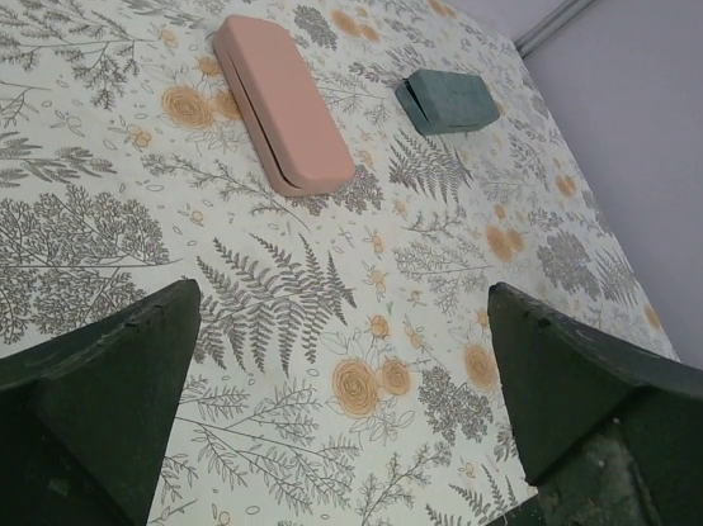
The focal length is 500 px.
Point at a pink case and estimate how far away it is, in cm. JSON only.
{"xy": [296, 136], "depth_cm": 38.2}
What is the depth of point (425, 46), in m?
0.700
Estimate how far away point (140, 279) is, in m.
0.285
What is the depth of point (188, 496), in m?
0.247
